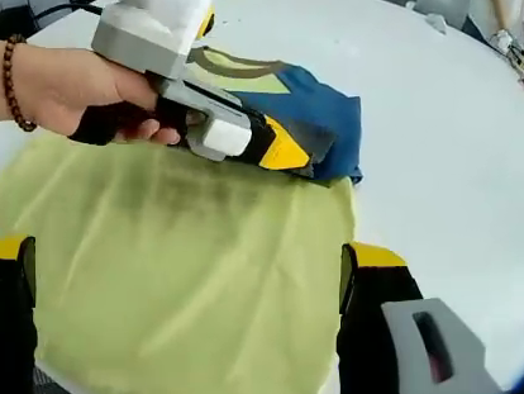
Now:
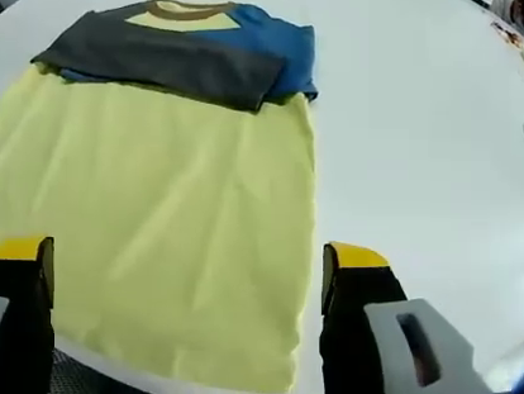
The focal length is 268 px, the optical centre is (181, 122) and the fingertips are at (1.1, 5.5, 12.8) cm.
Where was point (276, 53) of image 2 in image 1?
[325, 127]
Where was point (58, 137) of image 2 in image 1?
[99, 193]
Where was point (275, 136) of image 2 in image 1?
[319, 221]
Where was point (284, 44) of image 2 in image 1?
[333, 117]
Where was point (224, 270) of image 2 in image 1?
[259, 352]
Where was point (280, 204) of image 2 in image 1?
[317, 291]
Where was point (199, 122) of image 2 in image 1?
[246, 198]
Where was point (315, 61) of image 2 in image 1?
[362, 138]
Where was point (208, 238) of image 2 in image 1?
[246, 322]
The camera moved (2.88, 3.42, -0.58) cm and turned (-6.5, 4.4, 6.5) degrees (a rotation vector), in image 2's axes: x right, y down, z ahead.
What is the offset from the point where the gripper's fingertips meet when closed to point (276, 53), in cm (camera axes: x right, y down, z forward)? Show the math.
Match in image 1: (325, 127)
Lens distortion: too large to triangulate
Depth ≈ 27.0 cm
Right of the camera ≈ 10.3 cm
Down from the camera ≈ -7.4 cm
Offset = (right, down, depth) - fingertips = (10.3, -7.4, 27.0) - (1.1, 5.5, 12.8) = (9.2, -12.9, 14.2) cm
If I closed now, would that point be between the fingertips? no
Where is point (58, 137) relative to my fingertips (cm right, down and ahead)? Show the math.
Match in image 1: (99, 193)
Lens distortion: too large to triangulate
Depth ≈ 23.5 cm
Right of the camera ≈ -11.6 cm
Down from the camera ≈ 1.4 cm
Offset = (right, down, depth) - fingertips = (-11.6, 1.4, 23.5) - (1.1, 5.5, 12.8) = (-12.7, -4.1, 10.7) cm
If I closed now, would that point be between the fingertips? no
